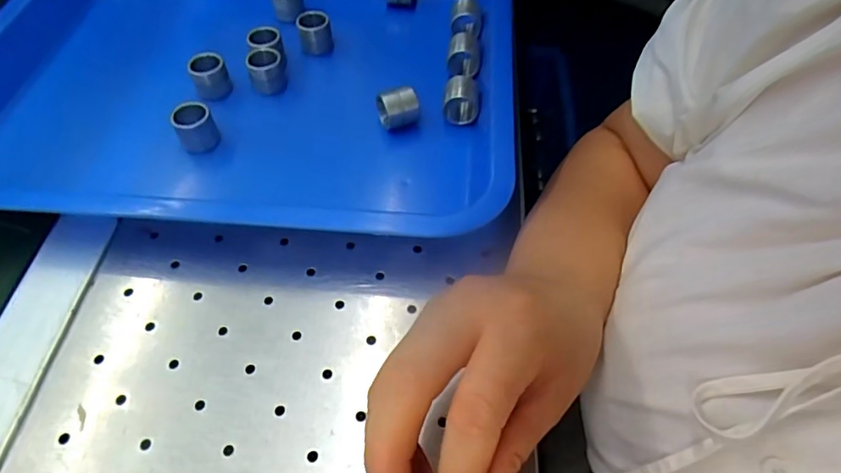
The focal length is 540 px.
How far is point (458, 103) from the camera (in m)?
0.359
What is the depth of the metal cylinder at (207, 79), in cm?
38.9
